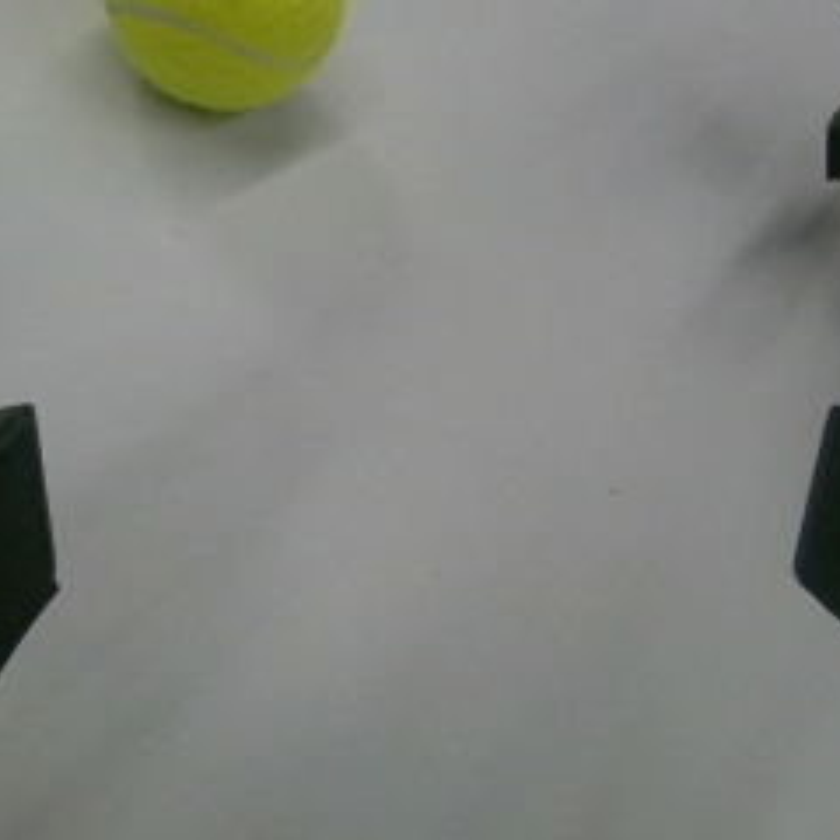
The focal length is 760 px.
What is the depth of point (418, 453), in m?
0.199
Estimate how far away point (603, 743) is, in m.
0.182
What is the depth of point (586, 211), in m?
0.261
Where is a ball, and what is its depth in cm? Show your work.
Position in the image: (225, 47)
Endpoints: (127, 57), (323, 57)
Span in pixels = 323 - 127 = 196 px
Actual span ≈ 5.1 cm
Distance from the camera = focal length × actual span / span in pixels = 760 × 5.1 / 196 = 19.8 cm
